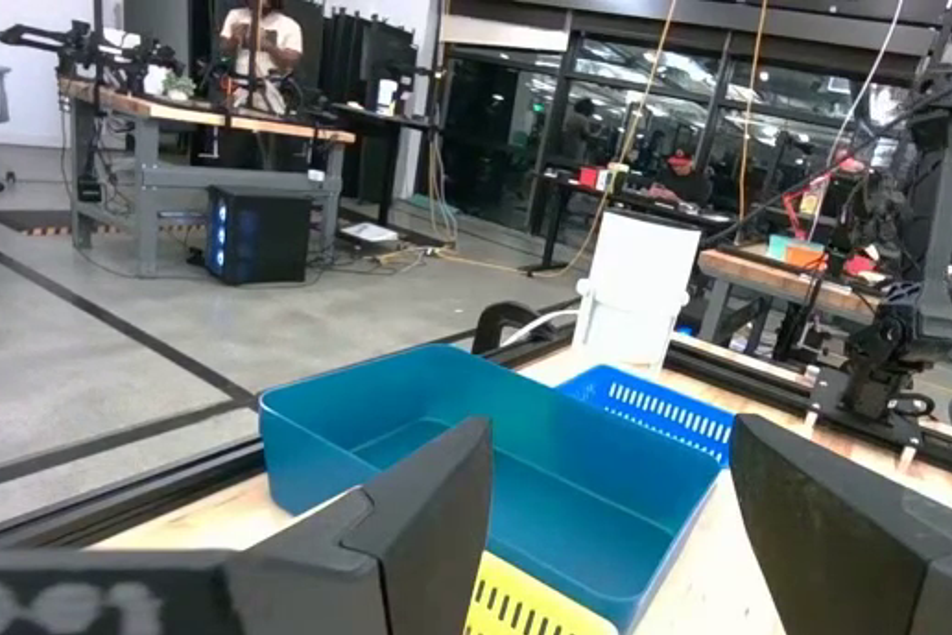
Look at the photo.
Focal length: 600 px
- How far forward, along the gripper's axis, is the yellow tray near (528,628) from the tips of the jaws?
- ~11.3 cm.
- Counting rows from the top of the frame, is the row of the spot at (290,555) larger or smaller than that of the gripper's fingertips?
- Larger.
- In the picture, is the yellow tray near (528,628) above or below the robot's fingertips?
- Below.
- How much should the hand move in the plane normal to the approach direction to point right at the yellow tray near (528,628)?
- Left by 2.6 cm, then down by 16.1 cm.
